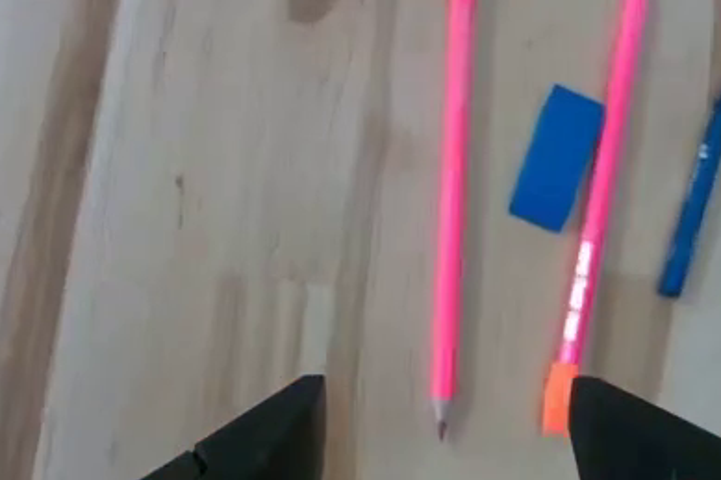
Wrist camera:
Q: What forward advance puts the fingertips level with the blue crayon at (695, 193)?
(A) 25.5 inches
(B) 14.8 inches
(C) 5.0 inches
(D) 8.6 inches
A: (C) 5.0 inches
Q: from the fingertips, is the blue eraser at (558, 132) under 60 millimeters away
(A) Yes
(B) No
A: (B) No
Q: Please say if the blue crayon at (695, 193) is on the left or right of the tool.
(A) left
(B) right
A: (B) right
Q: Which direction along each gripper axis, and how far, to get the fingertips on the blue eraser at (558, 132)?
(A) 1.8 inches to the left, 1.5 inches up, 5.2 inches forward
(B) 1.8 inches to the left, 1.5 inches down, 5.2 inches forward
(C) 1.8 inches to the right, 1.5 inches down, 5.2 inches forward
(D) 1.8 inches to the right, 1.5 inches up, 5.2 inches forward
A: (D) 1.8 inches to the right, 1.5 inches up, 5.2 inches forward
